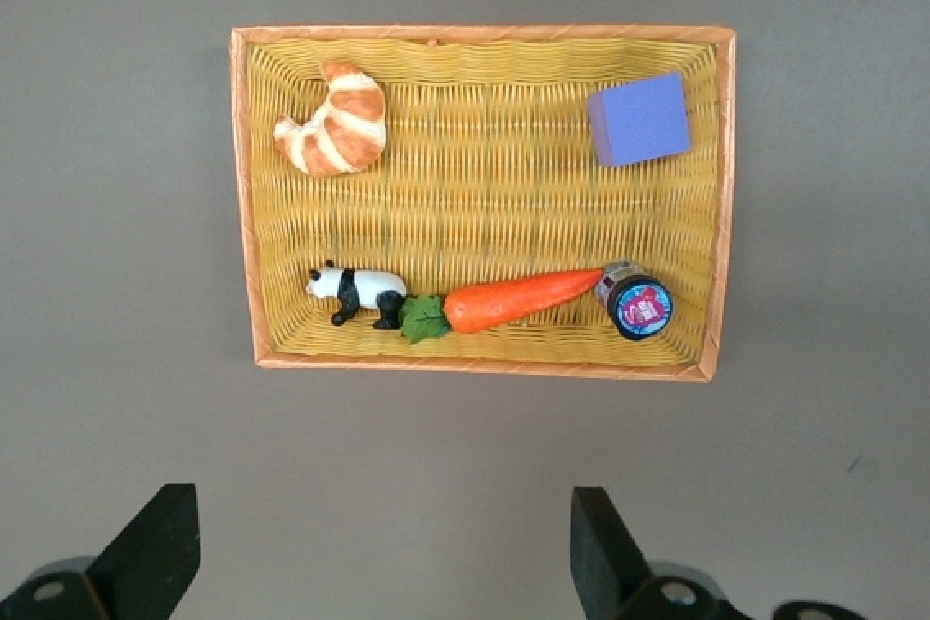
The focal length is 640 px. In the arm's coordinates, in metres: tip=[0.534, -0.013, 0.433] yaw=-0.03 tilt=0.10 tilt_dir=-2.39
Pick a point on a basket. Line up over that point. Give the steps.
Basket: at (487, 188)
Spot straight below the gripper: (448, 277)
Offset right in the image ≈ 0.036 m
Offset up in the image ≈ 0.081 m
Image right, in the arm's axes = (cos(yaw), sin(yaw)) = (cos(-0.03), sin(-0.03)) = (1.000, -0.030)
Image up, in the arm's axes = (-sin(yaw), cos(yaw)) = (0.030, 1.000)
Move = offset right × image right + offset up × image up = 0.036 × (1.000, -0.030) + 0.081 × (0.030, 1.000) = (0.038, 0.080) m
Goal = tip + move = (0.534, -0.013) + (0.038, 0.080) = (0.572, 0.067) m
Length of the move = √(0.038² + 0.080²) = 0.089 m
Lined up before the move (within 0.02 m)? 0.089 ≥ 0.02, so no
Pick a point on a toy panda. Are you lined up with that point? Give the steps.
Toy panda: at (374, 290)
Spot straight below the gripper: (448, 277)
Offset right in the image ≈ -0.065 m
Offset up in the image ≈ -0.006 m
Image right, in the arm's axes = (cos(yaw), sin(yaw)) = (cos(-0.03), sin(-0.03)) = (1.000, -0.030)
Image up, in the arm's axes = (-sin(yaw), cos(yaw)) = (0.030, 1.000)
Move = offset right × image right + offset up × image up = -0.065 × (1.000, -0.030) + (-0.006) × (0.030, 1.000) = (-0.065, -0.004) m
Goal = tip + move = (0.534, -0.013) + (-0.065, -0.004) = (0.469, -0.017) m
Length of the move = √((-0.065)² + (-0.004)²) = 0.065 m
Lined up (within 0.02 m)? 0.065 ≥ 0.02, so no
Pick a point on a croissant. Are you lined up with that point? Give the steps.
Croissant: at (344, 138)
Spot straight below the gripper: (448, 277)
Offset right in the image ≈ -0.082 m
Offset up in the image ≈ 0.125 m
Image right, in the arm's axes = (cos(yaw), sin(yaw)) = (cos(-0.03), sin(-0.03)) = (1.000, -0.030)
Image up, in the arm's axes = (-sin(yaw), cos(yaw)) = (0.030, 1.000)
Move = offset right × image right + offset up × image up = -0.082 × (1.000, -0.030) + 0.125 × (0.030, 1.000) = (-0.078, 0.127) m
Goal = tip + move = (0.534, -0.013) + (-0.078, 0.127) = (0.456, 0.114) m
Length of the move = √((-0.078)² + 0.127²) = 0.149 m
Lined up (within 0.02 m)? 0.149 ≥ 0.02, so no
